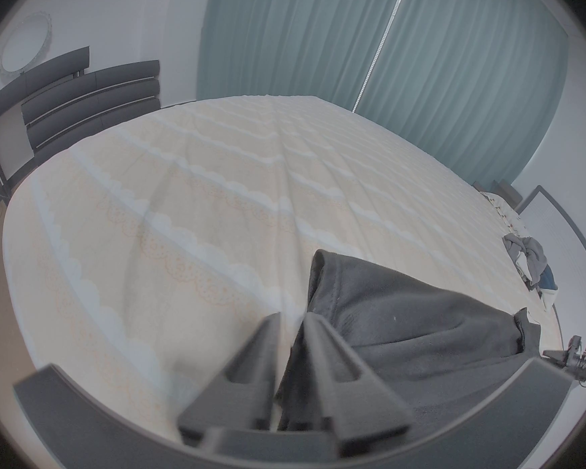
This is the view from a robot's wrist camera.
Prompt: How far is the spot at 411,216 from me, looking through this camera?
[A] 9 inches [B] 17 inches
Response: A

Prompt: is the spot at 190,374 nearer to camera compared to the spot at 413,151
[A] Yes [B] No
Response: A

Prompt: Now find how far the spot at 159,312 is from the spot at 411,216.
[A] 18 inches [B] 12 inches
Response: B

